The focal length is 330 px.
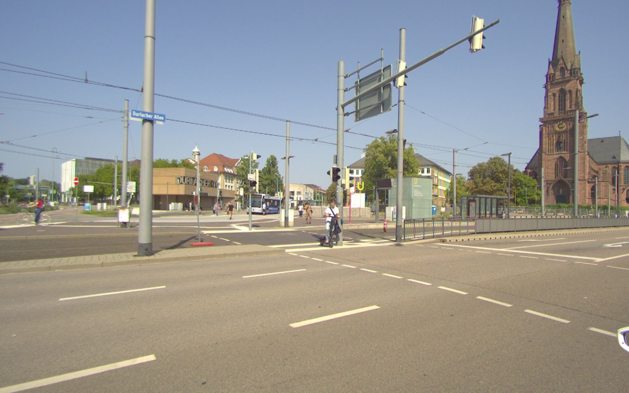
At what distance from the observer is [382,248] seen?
10813 mm

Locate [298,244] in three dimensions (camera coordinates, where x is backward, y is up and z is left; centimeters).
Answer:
(-1226, -173, 58)

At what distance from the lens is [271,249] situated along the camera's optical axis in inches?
411

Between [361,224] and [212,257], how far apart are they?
660 inches

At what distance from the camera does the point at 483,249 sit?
1094 centimetres

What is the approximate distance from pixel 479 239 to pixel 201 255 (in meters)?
12.2

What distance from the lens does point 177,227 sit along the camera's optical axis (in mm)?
18490

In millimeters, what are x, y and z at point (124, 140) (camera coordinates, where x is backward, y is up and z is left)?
(-20624, 3338, 11913)

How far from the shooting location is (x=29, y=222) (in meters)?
21.1

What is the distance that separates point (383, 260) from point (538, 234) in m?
15.3

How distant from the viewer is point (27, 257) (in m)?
8.33

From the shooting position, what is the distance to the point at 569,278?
6.48 metres

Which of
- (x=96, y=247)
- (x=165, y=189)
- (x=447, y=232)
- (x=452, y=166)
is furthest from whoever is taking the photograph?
(x=165, y=189)

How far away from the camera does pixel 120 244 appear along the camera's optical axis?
12161 mm

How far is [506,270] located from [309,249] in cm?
563

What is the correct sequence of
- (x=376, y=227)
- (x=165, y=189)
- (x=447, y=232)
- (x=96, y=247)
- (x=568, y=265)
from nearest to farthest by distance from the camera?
(x=568, y=265) → (x=96, y=247) → (x=447, y=232) → (x=376, y=227) → (x=165, y=189)

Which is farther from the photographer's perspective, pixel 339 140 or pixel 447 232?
pixel 447 232

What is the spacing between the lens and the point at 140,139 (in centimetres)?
909

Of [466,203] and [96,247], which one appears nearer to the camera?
[96,247]

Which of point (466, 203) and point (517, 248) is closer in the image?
point (517, 248)

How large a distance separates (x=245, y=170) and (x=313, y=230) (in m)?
5.48

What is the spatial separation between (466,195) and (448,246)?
2689 cm

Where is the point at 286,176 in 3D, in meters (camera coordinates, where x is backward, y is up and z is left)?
(-23.46, 1.35, 1.98)
